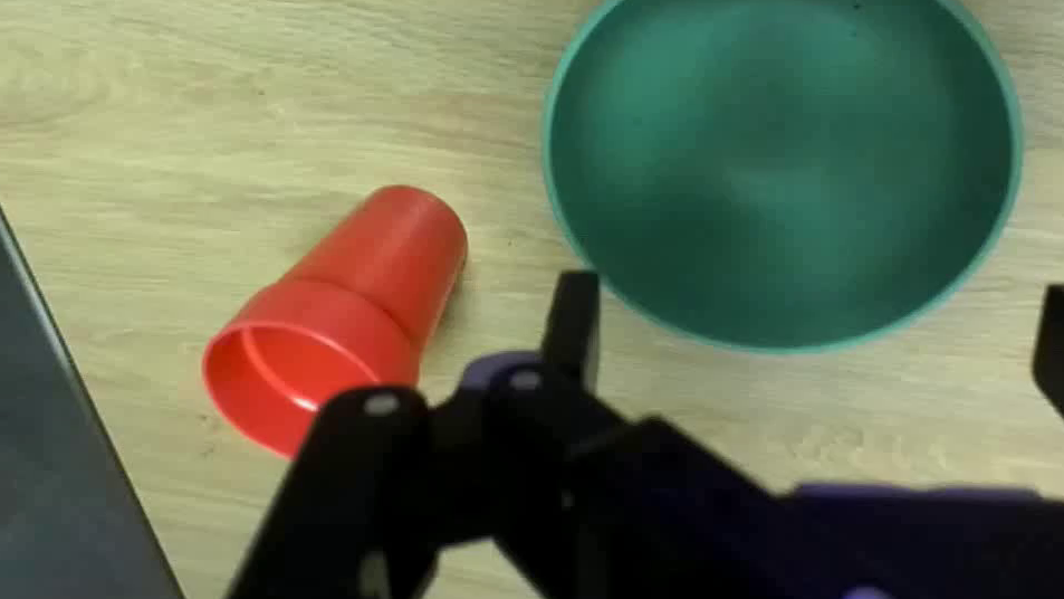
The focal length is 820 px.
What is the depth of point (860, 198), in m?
0.32
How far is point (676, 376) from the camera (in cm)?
41.6
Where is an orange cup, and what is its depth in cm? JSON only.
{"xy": [326, 336], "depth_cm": 28.7}
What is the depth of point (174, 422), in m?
0.50
